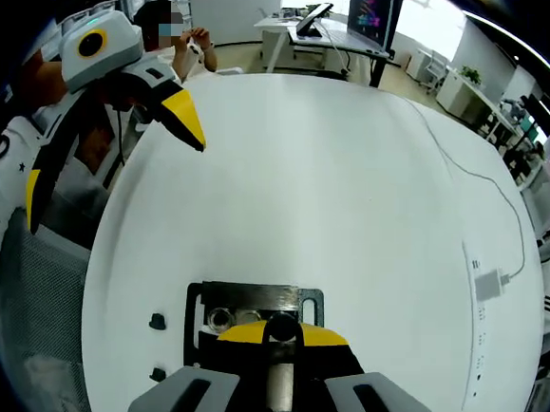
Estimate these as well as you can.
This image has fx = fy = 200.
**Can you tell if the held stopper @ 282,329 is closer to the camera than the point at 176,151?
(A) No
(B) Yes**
B

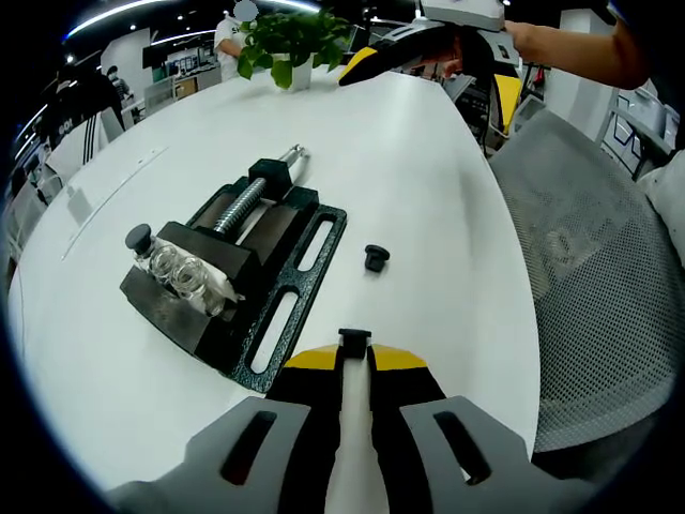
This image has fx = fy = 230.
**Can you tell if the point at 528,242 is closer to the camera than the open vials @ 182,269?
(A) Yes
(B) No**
B

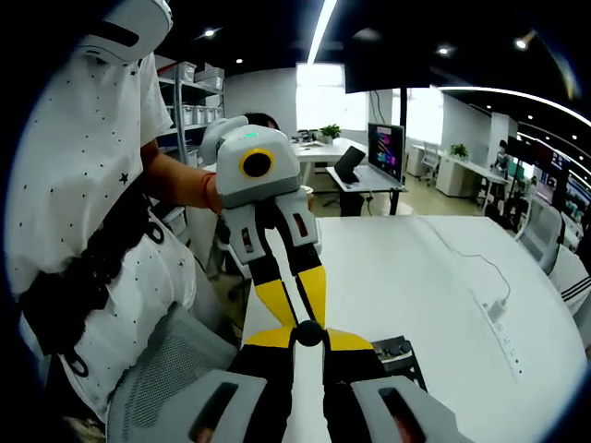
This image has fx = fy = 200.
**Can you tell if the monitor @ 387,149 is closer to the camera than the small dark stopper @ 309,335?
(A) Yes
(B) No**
B

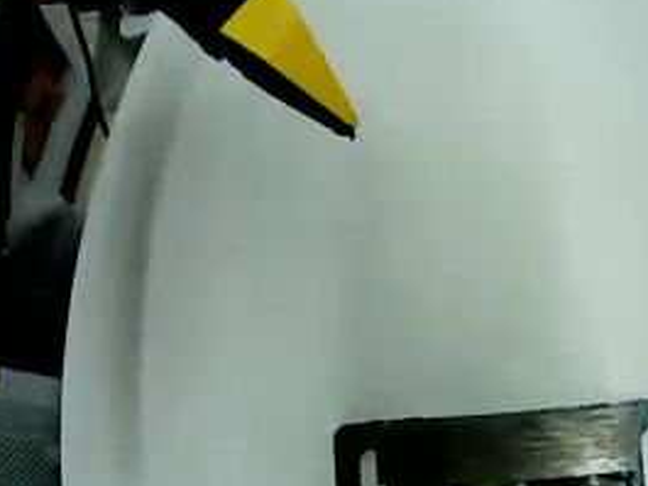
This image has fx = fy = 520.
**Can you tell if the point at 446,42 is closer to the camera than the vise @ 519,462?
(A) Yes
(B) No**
B

